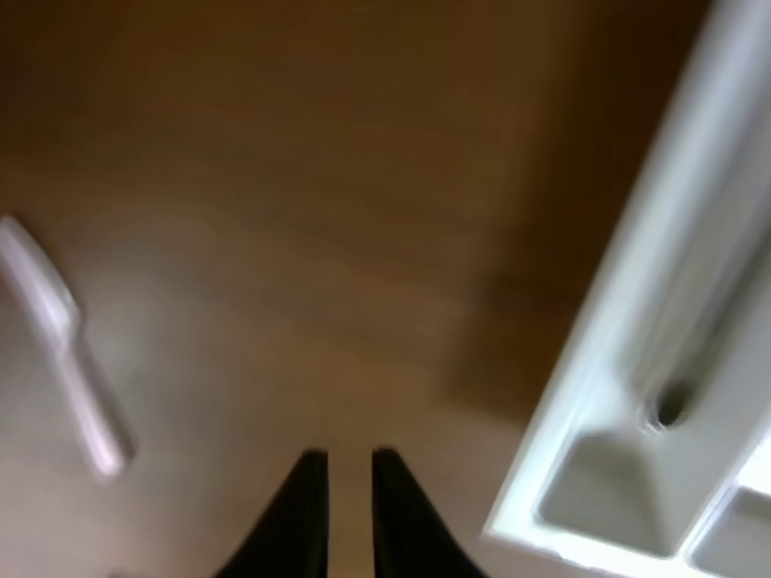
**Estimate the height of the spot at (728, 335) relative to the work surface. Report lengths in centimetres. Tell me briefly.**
The spot at (728, 335) is 1.6 cm above the work surface.

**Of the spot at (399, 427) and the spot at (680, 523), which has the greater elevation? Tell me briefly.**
The one that's higher is the spot at (680, 523).

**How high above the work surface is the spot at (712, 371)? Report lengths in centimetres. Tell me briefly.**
Measured up from the work surface, the spot at (712, 371) is at 1.9 cm.

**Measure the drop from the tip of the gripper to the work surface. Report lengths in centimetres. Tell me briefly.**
To bring its tips level with the work surface, the hand must descend 18.7 cm.

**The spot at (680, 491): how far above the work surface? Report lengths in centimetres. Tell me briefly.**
Relative to the work surface, the height of the spot at (680, 491) is 2.9 cm.

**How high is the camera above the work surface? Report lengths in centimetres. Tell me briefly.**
The lens's height over the work surface is 26.5 cm.

